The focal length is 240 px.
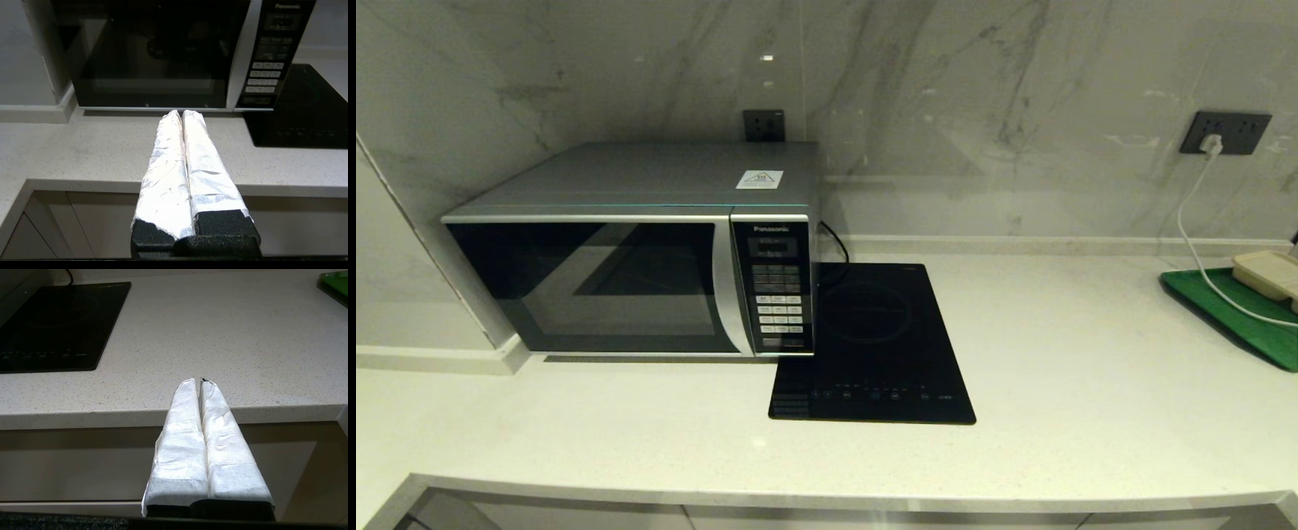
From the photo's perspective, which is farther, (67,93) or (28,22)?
(67,93)

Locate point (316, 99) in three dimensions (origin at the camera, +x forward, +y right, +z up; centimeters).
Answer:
(68.7, 40.1, 8.7)

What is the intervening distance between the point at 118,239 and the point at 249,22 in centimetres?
62.8

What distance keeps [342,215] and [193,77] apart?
18.21 inches

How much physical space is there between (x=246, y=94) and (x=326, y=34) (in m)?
0.56

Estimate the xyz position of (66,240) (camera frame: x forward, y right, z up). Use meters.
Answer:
(0.670, -0.317, -0.326)

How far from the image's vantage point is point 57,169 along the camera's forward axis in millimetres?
464

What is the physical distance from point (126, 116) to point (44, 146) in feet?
0.67

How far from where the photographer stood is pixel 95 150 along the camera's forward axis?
19.89 inches

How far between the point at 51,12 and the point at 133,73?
0.19 meters

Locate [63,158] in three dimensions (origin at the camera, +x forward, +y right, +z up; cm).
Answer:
(48.6, -23.5, -5.9)

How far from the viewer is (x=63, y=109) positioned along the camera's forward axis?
0.54 metres

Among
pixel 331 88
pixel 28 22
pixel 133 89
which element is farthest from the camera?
pixel 331 88

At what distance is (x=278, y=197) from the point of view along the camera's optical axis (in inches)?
19.94

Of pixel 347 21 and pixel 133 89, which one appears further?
pixel 347 21

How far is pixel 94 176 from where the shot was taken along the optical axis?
45.7cm

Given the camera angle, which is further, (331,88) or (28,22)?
(331,88)

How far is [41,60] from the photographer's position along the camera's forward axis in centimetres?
46.6

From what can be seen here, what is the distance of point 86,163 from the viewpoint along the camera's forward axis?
1.566ft

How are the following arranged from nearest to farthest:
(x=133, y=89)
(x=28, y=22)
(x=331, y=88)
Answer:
(x=28, y=22), (x=133, y=89), (x=331, y=88)

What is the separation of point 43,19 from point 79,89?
154 mm

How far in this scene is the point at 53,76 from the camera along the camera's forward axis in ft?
1.66

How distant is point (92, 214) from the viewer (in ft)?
1.83
